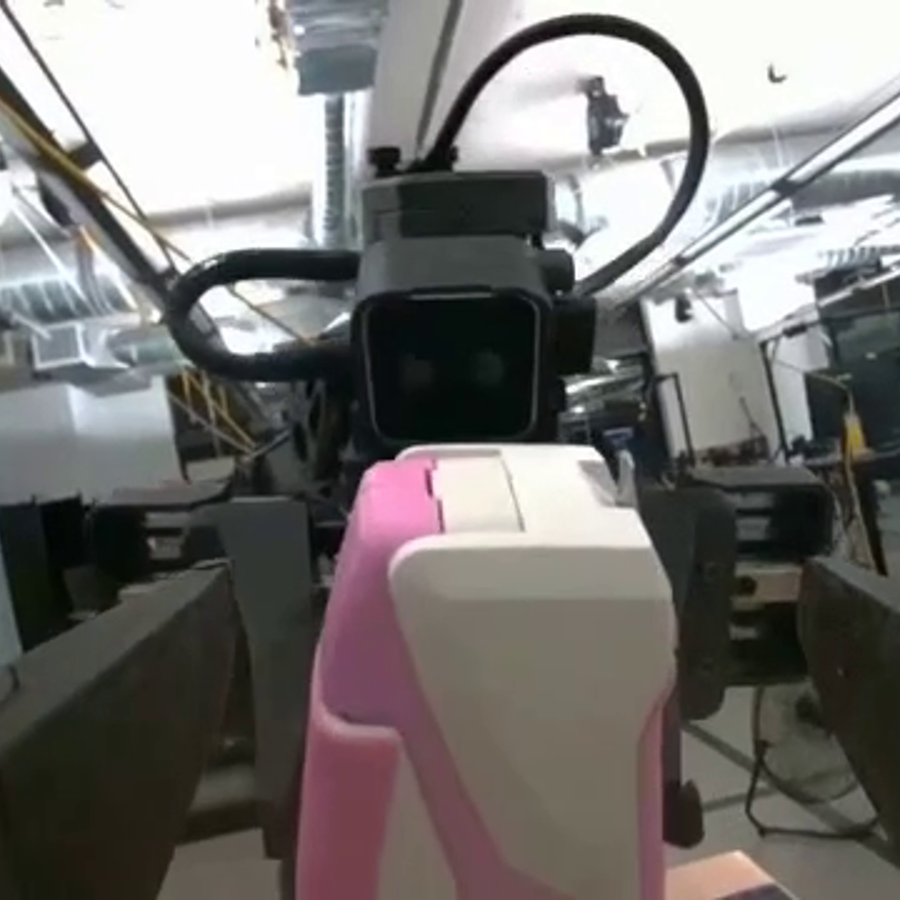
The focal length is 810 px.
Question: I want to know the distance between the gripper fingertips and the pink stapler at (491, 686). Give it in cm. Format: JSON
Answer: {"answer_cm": 1.5}

